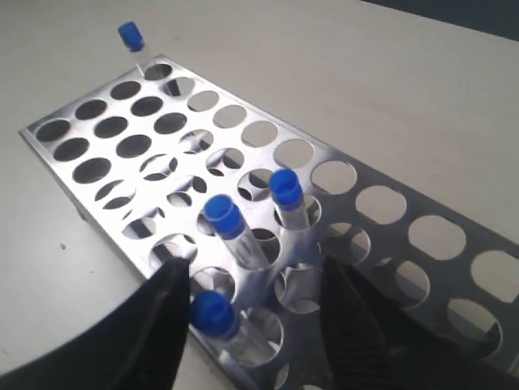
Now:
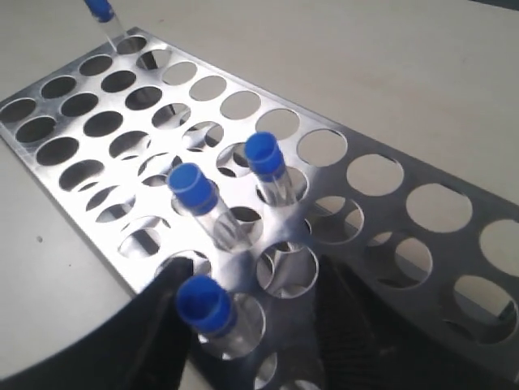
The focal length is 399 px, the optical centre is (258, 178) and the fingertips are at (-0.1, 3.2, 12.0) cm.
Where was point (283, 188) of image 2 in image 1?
[300, 215]
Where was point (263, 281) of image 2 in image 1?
[279, 297]
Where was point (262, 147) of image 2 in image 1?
[284, 181]
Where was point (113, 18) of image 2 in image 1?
[143, 48]
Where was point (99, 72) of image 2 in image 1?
[128, 97]
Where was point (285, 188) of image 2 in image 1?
[301, 215]
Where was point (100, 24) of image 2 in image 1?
[132, 53]
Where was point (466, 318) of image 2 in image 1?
[458, 334]
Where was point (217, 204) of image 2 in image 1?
[244, 230]
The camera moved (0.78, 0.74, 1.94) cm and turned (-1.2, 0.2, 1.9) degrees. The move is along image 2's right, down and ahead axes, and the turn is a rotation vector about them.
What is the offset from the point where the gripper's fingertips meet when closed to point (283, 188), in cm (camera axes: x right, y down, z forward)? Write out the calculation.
In image 1: (300, 215)
Lens distortion: small
With the camera's turn undone = (300, 215) rotated by (1.2, -0.2, -1.9) degrees = (300, 205)
Parallax in x = 300 - 283 = 17 px
Pixels from centre = 300 - 258 = 42 px
Depth = (focal length * move right - pixels from centre * move ahead) / parallax = (399 * 0.78 - 42 * 1.94) / 17 = (311.22 - 81.48) / 17 = 229.74 / 17 = 13.5 cm
Right of the camera = (x - centre x) * depth / focal length = (283 - 258) * 13.5 / 399 = 0.8 cm
Down from the camera = (y - centre y) * depth / focal length = (188 - 178) * 13.5 / 399 = 0.3 cm
From the fingertips = (right, down, depth) - fingertips = (0.8, 0.3, 13.5) - (-0.1, 3.2, 12.0) = (0.9, -2.9, 1.5) cm
Would the fingertips close on that exact spot? no
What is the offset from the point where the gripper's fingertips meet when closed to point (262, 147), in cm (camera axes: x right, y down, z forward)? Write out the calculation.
In image 1: (284, 181)
Lens distortion: small
With the camera's turn undone = (284, 181) rotated by (1.2, -0.2, -1.9) degrees = (283, 172)
Parallax in y = 172 - 147 = 25 px
Pixels from centre = 172 - 178 = -6 px
Depth = (focal length * move down - pixels from centre * move ahead) / parallax = (399 * 0.74 - (-6) * 1.94) / 25 = (295.26 - (-11.64)) / 25 = 306.9 / 25 = 12.3 cm
Right of the camera = (x - centre x) * depth / focal length = (262 - 258) * 12.3 / 399 = 0.1 cm
Down from the camera = (y - centre y) * depth / focal length = (147 - 178) * 12.3 / 399 = -1.0 cm
From the fingertips = (right, down, depth) - fingertips = (0.1, -1.0, 12.3) - (-0.1, 3.2, 12.0) = (0.2, -4.2, 0.3) cm
Would the fingertips close on that exact spot? no
